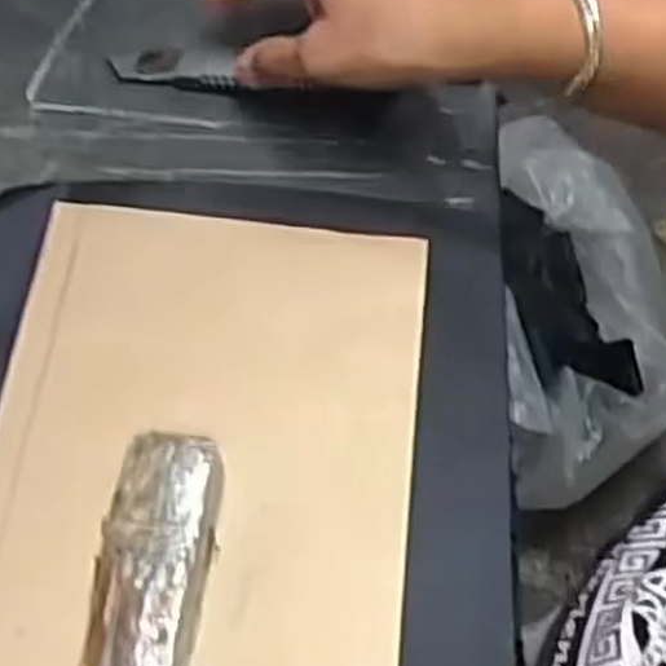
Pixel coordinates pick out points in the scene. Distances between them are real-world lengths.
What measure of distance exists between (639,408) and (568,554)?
0.262 metres

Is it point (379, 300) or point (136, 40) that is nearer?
point (379, 300)

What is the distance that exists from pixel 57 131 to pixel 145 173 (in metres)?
0.058

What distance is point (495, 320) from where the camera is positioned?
20.54 inches

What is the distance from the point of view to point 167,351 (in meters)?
0.497

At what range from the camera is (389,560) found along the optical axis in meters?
0.450

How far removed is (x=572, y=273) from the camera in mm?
1387

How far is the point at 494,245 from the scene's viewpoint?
1.789 ft

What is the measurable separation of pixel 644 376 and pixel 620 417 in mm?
80

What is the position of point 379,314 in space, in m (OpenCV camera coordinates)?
(0.023, -0.009, 0.509)

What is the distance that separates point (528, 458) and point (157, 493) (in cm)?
84.9

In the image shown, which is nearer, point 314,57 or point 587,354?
point 314,57

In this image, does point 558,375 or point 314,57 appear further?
point 558,375

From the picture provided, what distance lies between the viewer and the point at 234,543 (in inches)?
17.71

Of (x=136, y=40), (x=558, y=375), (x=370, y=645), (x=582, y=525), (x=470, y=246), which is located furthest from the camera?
(x=582, y=525)

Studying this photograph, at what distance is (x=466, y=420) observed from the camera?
49.0 centimetres

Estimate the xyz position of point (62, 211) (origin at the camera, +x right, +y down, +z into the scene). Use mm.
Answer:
(-138, -62, 534)

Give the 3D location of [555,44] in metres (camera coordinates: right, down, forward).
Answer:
(0.101, -0.130, 0.461)

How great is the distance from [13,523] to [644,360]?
100.6 cm

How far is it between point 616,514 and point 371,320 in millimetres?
987

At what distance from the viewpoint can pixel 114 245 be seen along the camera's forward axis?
0.523m

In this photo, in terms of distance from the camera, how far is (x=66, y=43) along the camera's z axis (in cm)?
60.8

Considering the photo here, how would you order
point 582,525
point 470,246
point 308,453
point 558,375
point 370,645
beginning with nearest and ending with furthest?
1. point 370,645
2. point 308,453
3. point 470,246
4. point 558,375
5. point 582,525
